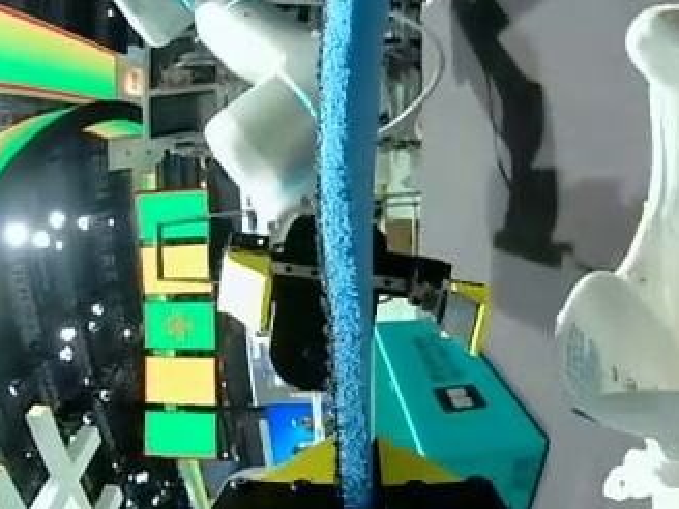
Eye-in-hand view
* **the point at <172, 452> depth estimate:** 6.40m
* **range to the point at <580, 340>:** 0.13m
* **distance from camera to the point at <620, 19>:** 0.26m
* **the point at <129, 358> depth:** 6.55m
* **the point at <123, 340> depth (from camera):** 6.48m
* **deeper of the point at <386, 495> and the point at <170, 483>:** The point at <170, 483>
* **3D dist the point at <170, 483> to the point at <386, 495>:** 8.12m
